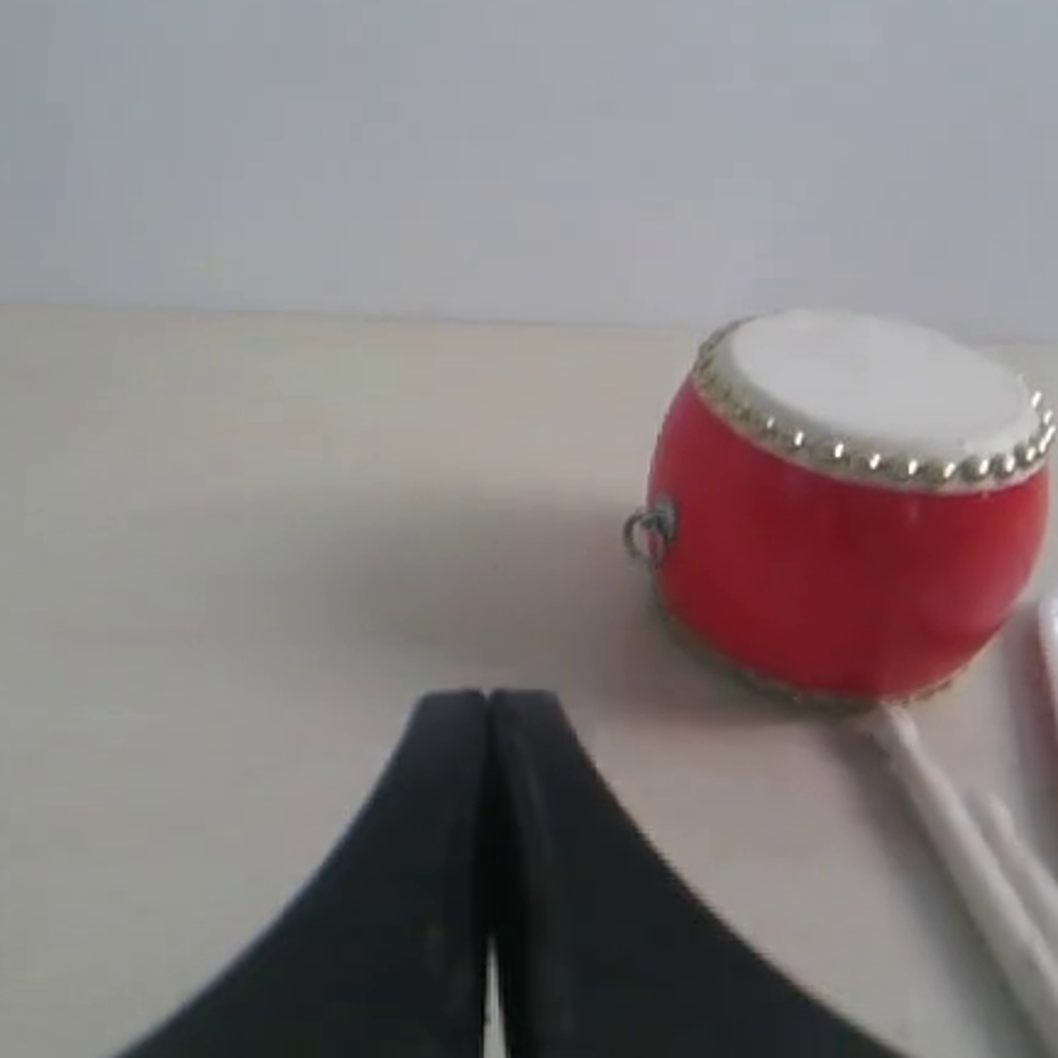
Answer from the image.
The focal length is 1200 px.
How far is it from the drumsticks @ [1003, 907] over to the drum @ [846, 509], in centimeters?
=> 12.5 centimeters
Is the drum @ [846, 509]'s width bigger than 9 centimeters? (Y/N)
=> Y
